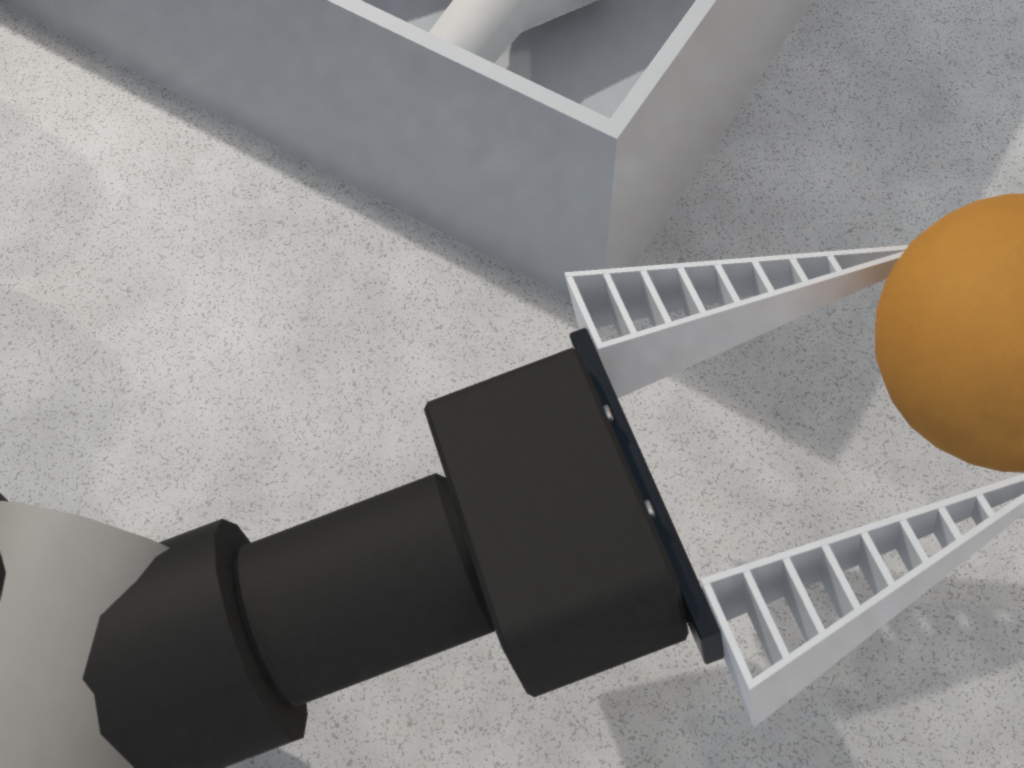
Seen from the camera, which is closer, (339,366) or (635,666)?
(635,666)

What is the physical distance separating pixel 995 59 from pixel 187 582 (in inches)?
17.55

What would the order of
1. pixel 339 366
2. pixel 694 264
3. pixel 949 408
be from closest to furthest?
pixel 949 408 → pixel 694 264 → pixel 339 366

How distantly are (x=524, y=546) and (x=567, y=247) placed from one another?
0.183 meters

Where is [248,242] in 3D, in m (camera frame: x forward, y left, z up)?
(0.543, 0.115, 0.062)

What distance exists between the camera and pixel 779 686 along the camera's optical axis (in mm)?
326

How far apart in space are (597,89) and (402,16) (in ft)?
0.336

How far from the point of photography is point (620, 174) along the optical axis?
442mm

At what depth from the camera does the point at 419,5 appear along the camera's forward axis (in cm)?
59.7

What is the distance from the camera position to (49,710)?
32.7cm

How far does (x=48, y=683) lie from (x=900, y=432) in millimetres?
330

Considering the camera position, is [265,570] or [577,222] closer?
[265,570]

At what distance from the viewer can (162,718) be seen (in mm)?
334

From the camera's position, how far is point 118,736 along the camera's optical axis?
13.15 inches

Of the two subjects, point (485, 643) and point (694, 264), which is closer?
point (694, 264)

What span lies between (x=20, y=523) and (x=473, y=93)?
21.1 cm

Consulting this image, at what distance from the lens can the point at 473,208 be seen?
51.0cm

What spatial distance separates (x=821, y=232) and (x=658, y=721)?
0.734ft

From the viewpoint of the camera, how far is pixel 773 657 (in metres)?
0.335

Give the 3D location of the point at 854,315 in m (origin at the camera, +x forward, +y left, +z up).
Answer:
(0.521, -0.144, 0.029)

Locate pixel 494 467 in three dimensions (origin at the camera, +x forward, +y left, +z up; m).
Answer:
(0.355, 0.005, -0.024)

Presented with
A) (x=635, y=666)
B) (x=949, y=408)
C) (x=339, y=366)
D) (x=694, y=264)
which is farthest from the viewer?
(x=339, y=366)

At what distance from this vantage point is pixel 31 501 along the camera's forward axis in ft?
1.612
